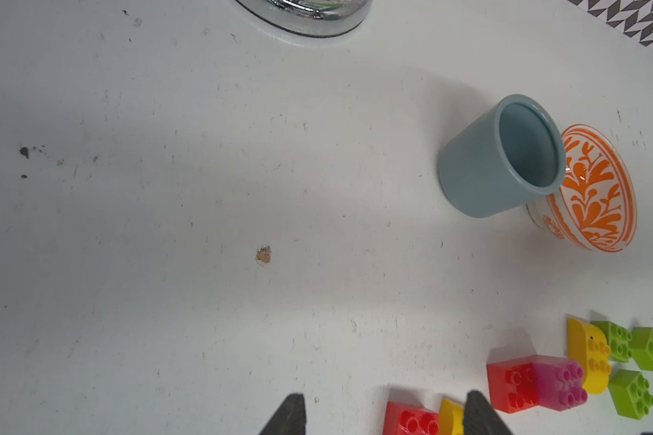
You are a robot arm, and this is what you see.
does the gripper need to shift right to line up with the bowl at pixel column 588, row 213 Yep
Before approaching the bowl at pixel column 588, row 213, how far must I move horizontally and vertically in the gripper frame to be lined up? Right: 23.1 cm / down: 5.7 cm
